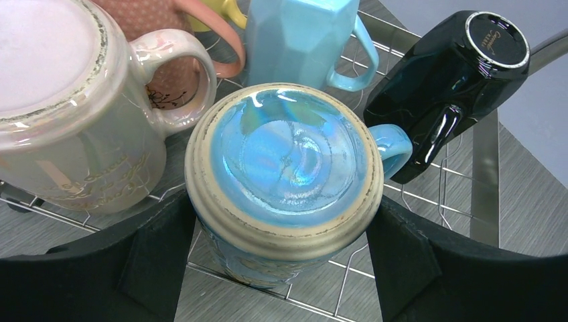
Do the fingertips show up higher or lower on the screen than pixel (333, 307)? Higher
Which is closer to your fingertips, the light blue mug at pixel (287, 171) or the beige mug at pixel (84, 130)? light blue mug
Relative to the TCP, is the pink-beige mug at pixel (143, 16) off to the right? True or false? False
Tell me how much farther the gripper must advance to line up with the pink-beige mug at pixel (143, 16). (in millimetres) 86
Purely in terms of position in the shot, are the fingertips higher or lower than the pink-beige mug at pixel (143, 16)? Lower
